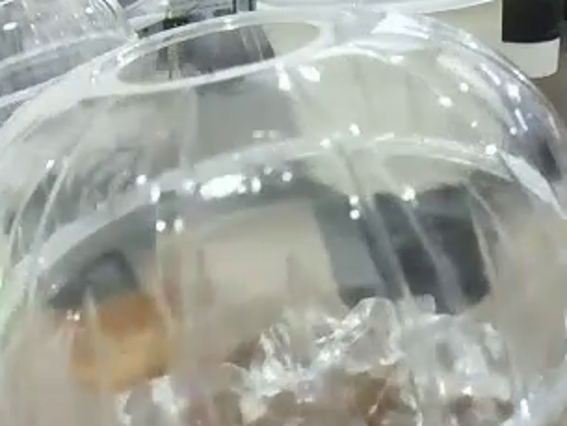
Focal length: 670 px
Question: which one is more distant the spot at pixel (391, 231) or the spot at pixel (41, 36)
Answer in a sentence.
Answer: Between the spot at pixel (391, 231) and the spot at pixel (41, 36), the object deeper in the scene is the spot at pixel (41, 36).

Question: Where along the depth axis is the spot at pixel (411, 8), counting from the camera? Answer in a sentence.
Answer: The distance between the lens and the spot at pixel (411, 8) is 18.7 cm.

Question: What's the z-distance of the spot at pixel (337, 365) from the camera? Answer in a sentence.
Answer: The distance from the camera to the spot at pixel (337, 365) is 7.3 cm.

